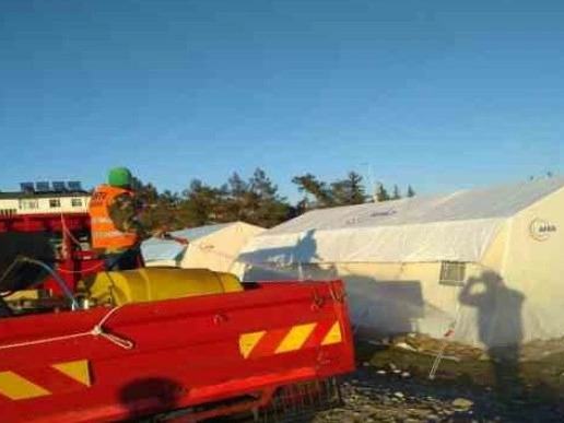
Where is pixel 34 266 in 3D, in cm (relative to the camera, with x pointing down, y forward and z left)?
(42, 497, 188)

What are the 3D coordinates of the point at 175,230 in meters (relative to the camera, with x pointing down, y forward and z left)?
(1.14, 40.63, 6.55)

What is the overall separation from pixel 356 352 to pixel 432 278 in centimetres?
208

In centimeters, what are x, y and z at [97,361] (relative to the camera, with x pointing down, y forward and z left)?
(92, 404, 113)

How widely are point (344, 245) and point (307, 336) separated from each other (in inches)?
441

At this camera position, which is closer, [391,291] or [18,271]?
[18,271]

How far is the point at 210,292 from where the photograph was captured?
5011 mm

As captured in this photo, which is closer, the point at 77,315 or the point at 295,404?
the point at 77,315

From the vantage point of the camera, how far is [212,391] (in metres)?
4.47

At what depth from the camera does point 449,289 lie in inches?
484

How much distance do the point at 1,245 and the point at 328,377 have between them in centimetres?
262

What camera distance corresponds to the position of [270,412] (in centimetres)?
491

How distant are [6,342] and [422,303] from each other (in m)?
10.0

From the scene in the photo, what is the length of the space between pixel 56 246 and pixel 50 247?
1088mm

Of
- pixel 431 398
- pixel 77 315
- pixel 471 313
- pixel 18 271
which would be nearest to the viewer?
pixel 77 315

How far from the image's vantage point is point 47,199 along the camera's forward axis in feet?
223

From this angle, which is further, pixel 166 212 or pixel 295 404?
pixel 166 212

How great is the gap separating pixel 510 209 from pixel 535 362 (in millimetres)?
2824

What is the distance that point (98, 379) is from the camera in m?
4.06

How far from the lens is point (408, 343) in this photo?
12.4 metres

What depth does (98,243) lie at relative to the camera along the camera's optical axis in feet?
20.4

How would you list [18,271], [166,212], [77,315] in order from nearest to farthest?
[77,315], [18,271], [166,212]

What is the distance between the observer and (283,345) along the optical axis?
15.7 ft
